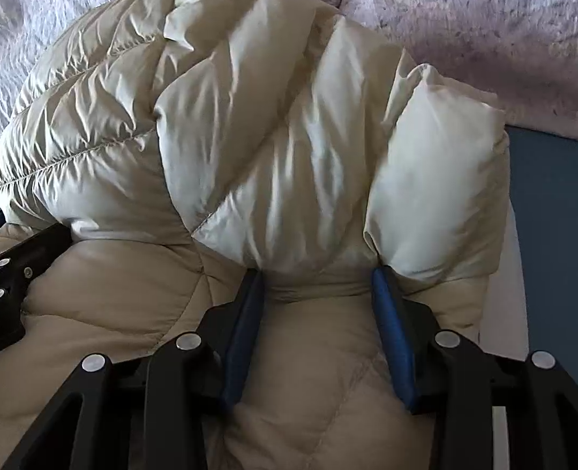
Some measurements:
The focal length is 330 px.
Query: Which is closer to the camera if you compare pixel [99, 358] and pixel [498, 311]?
Result: pixel [99, 358]
Query: Find the difference in distance from the camera, pixel [547, 309] versus pixel [462, 106]. A rough figure will do.
Result: approximately 5 cm
Query: So is pixel [125, 87] further from the camera than 20 cm, would you say? Answer yes or no.
Result: no
Query: Give me the range from the camera to pixel [323, 204]. A rough figure will do.
Result: approximately 10 cm
Query: Please tell me the depth of pixel [572, 39] as seen from the camera. A rough figure will do.
Result: approximately 13 cm
Query: Tell me how far it is between pixel [323, 204] and pixel [99, 358]. A rough figure will do.
Result: approximately 8 cm
